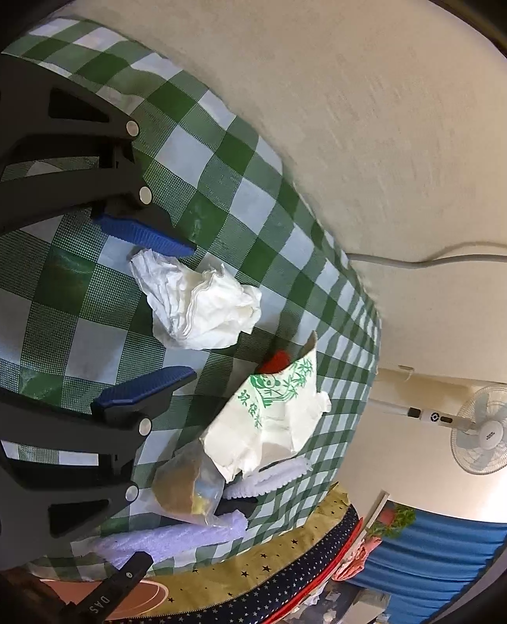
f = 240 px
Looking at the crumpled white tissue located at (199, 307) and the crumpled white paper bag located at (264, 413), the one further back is the crumpled white paper bag.
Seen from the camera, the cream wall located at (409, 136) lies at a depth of 0.11 meters.
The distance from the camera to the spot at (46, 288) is 0.08 meters.
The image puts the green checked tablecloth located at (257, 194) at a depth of 0.15 meters.
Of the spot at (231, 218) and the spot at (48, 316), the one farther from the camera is the spot at (231, 218).
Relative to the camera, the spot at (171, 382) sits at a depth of 0.09 meters.
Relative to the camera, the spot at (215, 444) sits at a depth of 0.12 meters.
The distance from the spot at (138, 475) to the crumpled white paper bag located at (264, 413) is 0.10 meters.
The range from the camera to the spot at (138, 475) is 0.13 meters.
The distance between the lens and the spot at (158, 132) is 0.10 meters.
